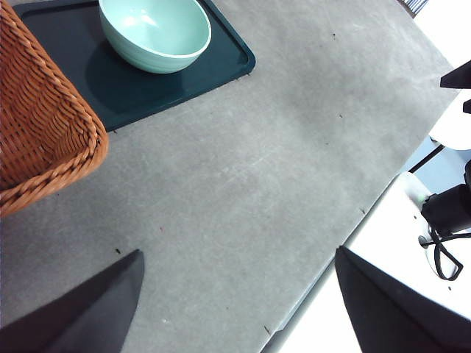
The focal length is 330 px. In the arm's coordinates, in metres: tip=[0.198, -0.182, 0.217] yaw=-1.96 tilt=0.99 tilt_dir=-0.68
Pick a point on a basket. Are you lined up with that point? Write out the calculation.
Basket: at (44, 125)
Going straight down, the gripper lands at: (147, 332)
Gap right in the picture ~ -0.116 m
Gap up in the picture ~ 0.148 m
Picture right, in the arm's axes = (cos(yaw), sin(yaw)) = (cos(-1.96), sin(-1.96)) = (-0.379, -0.925)
Picture up, in the arm's axes = (-sin(yaw), cos(yaw)) = (0.925, -0.379)
Move = gap right * picture right + gap up * picture up = -0.116 * (-0.379, -0.925) + 0.148 * (0.925, -0.379) = (0.181, 0.051) m
Goal = tip + move = (0.198, -0.182) + (0.181, 0.051) = (0.379, -0.131) m
Length of the move = sqrt(0.181**2 + 0.051**2) = 0.188 m
Lined up (within 0.02 m)? 0.188 >= 0.02, so no
